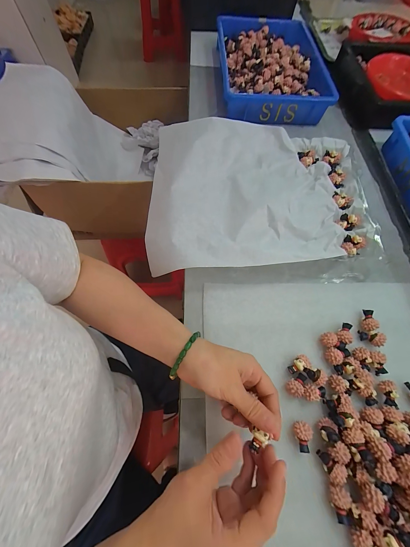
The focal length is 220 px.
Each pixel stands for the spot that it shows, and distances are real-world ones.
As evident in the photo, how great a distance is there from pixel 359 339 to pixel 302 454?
0.168 metres

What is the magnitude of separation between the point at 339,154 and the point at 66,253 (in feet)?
1.626

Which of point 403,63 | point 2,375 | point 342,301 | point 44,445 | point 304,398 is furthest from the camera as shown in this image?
point 403,63

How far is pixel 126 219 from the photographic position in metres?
0.567

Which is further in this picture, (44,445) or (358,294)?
(358,294)

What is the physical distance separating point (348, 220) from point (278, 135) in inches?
8.24

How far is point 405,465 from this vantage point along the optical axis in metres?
0.226

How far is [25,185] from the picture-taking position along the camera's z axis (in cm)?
45.1

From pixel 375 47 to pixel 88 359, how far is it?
3.083 feet

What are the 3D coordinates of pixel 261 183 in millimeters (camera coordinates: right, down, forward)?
(96, -152, 368)

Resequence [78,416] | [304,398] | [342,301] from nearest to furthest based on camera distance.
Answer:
1. [78,416]
2. [304,398]
3. [342,301]

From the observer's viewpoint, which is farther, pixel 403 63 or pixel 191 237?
pixel 403 63

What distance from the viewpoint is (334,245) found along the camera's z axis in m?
0.332

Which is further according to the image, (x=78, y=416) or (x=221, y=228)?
(x=221, y=228)

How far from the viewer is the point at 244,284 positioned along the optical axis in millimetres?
340

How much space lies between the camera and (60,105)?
50.7cm

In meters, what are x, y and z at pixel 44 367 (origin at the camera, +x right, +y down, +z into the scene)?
(-0.123, 0.072, 0.167)

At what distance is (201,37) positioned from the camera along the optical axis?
2.403ft

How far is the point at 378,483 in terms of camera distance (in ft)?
0.747

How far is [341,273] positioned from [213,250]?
0.222 m

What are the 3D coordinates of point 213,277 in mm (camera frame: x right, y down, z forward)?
(13, 6, 344)

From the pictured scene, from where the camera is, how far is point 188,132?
39.7 centimetres

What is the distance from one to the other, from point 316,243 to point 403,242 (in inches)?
7.50
